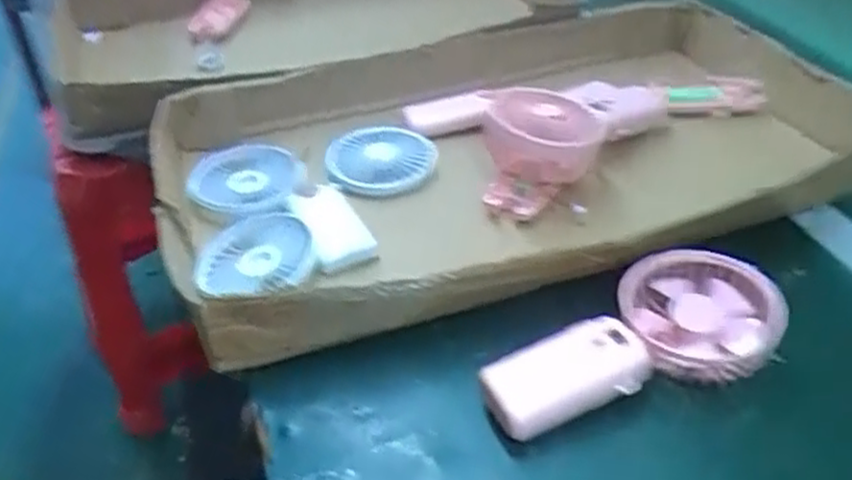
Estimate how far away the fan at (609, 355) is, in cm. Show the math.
Edge pixels: (479, 382), (783, 294)
Real size ≈ 19.3 cm
Size in pixels = sqrt((783 - 479)^2 + (382 - 294)^2) = 316 px
Focal length ≈ 770 px
Depth = focal length * real size / size in pixels = 770 * 19.3 / 316 = 47.0 cm
